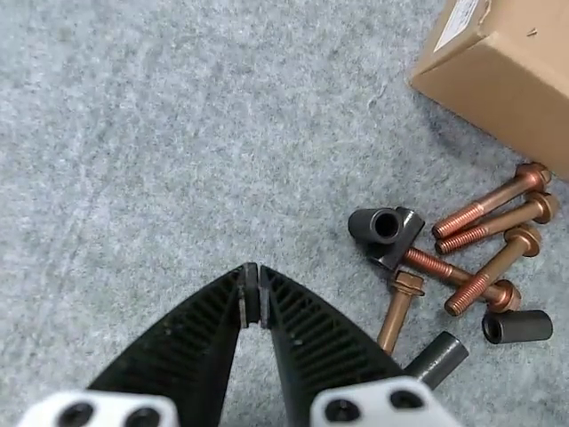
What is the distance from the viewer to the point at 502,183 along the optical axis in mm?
227

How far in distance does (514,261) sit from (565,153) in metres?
0.062

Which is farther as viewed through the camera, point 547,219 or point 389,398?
point 547,219

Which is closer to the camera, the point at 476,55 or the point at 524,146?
the point at 476,55

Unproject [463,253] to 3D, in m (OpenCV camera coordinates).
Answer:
(0.107, 0.026, 0.227)

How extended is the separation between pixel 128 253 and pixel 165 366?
123 millimetres

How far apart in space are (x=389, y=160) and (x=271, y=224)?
0.073 m

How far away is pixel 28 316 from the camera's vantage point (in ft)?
0.638

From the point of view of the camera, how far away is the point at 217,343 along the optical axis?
0.098 metres

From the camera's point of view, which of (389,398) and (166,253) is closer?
(389,398)

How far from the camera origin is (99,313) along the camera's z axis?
0.652ft

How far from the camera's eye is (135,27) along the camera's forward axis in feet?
0.664

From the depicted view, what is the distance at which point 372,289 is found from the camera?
219 mm

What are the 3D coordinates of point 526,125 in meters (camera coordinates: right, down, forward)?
(0.126, -0.041, 0.201)

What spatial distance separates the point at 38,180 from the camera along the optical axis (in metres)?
0.195

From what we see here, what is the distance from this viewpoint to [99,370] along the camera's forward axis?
0.200m

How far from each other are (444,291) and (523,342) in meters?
0.060

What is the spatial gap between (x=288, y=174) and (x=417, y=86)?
0.081m

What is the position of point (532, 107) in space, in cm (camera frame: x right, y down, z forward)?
(11.8, -4.6, 18.4)

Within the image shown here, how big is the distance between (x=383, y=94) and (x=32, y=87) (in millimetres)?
176

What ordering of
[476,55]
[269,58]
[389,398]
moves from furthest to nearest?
[269,58] → [476,55] → [389,398]

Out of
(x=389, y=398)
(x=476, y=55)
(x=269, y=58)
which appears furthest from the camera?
(x=269, y=58)

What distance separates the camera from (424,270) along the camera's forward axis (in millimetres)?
216
